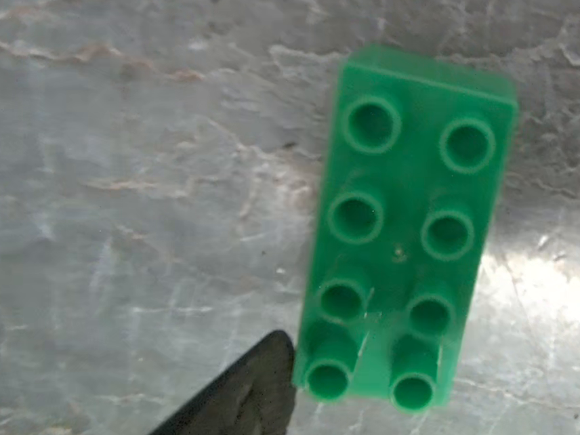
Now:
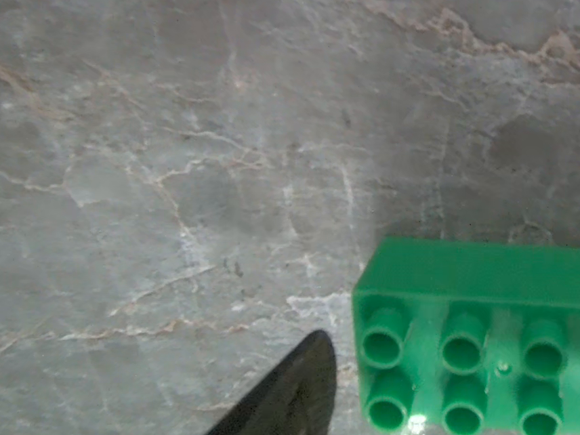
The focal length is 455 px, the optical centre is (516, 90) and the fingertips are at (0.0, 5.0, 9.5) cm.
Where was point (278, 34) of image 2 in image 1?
out of view
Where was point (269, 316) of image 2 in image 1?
[238, 66]
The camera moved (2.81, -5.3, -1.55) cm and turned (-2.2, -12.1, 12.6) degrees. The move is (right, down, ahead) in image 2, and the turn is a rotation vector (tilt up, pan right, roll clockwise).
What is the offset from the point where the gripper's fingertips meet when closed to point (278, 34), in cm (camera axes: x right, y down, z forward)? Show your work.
Match in image 1: out of view, so can't triangulate
Depth by eye ≈ 9.8 cm
Right of the camera = (x - centre x) * depth / focal length = (278 - 516) * 9.8 / 455 = -5.1 cm
Down from the camera = (y - centre y) * depth / focal length = (34 - 90) * 9.8 / 455 = -1.2 cm
From the fingertips = (right, down, depth) - fingertips = (-5.1, -1.2, 9.8) - (0.0, 5.0, 9.5) = (-5.1, -6.2, 0.3) cm
Would closing now pinch that exact spot? no
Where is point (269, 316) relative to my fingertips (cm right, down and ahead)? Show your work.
Match in image 1: (238, 66)
Lens distortion: small
With the camera's turn undone = (238, 66) rotated by (2.2, 12.1, -12.6) degrees = (355, 97)
Shift in y = 97 - 316 = -219 px
Pixels from centre = 97 - 90 = 7 px
Depth = (focal length * move down - pixels from centre * move ahead) / shift = (455 * (-5.3) - 7 * (-1.55)) / (-219) = (-2411.5 - (-10.85)) / (-219) = -2400.65 / (-219) = 11.0 cm
Right of the camera ≈ -6.0 cm
Down from the camera ≈ 5.1 cm
From the fingertips = (right, down, depth) - fingertips = (-6.0, 5.1, 11.0) - (0.0, 5.0, 9.5) = (-6.0, 0.1, 1.5) cm
Would closing now pinch that exact spot? no
